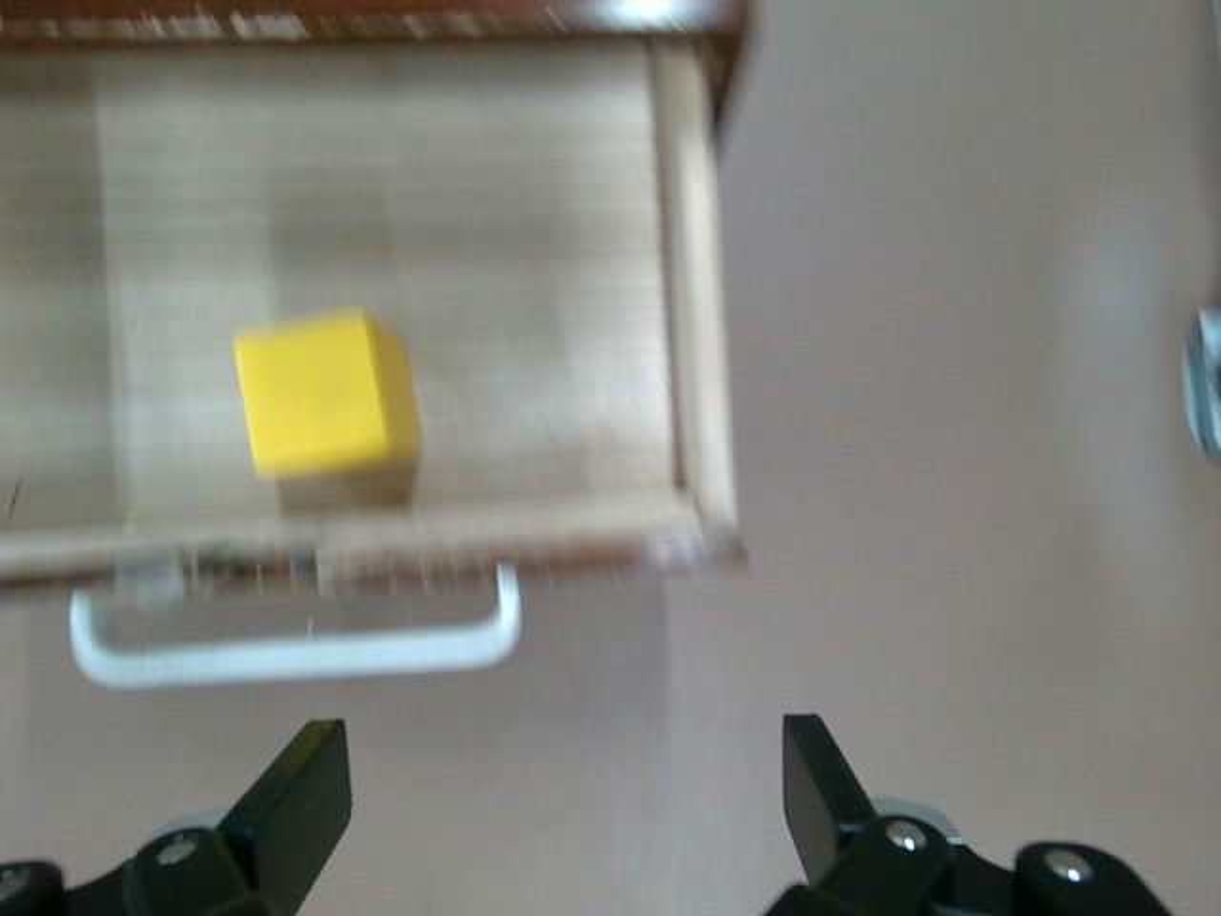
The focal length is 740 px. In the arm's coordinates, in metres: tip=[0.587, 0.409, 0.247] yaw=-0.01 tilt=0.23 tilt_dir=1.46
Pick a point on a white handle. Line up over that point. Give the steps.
White handle: pixel (481, 644)
Where the gripper would land: (582, 621)
Offset right in the picture ≈ -0.035 m
Offset up in the picture ≈ 0.005 m (as if seen from straight overhead; perspective puts the point's pixel below the landing spot)
Picture right, in the arm's axes = (cos(yaw), sin(yaw)) = (cos(-0.01), sin(-0.01)) = (1.000, -0.010)
Picture up, in the arm's axes = (-sin(yaw), cos(yaw)) = (0.010, 1.000)
Move = offset right · picture right + offset up · picture up = -0.035 · (1.000, -0.010) + 0.005 · (0.010, 1.000) = (-0.035, 0.005) m
Goal = tip + move = (0.587, 0.409) + (-0.035, 0.005) = (0.552, 0.414) m
Length of the move = √((-0.035)² + 0.005²) = 0.035 m
Lined up to begin with (within 0.02 m)? 0.035 ≥ 0.02, so no
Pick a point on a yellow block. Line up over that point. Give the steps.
Yellow block: pixel (329, 395)
Where the gripper would land: (582, 621)
Offset right in the picture ≈ -0.084 m
Offset up in the picture ≈ 0.093 m
Picture right, in the arm's axes = (cos(yaw), sin(yaw)) = (cos(-0.01), sin(-0.01)) = (1.000, -0.010)
Picture up, in the arm's axes = (-sin(yaw), cos(yaw)) = (0.010, 1.000)
Move = offset right · picture right + offset up · picture up = -0.084 · (1.000, -0.010) + 0.093 · (0.010, 1.000) = (-0.083, 0.094) m
Goal = tip + move = (0.587, 0.409) + (-0.083, 0.094) = (0.504, 0.503) m
Length of the move = √((-0.083)² + 0.094²) = 0.125 m
Lined up to begin with (within 0.02 m)? 0.125 ≥ 0.02, so no
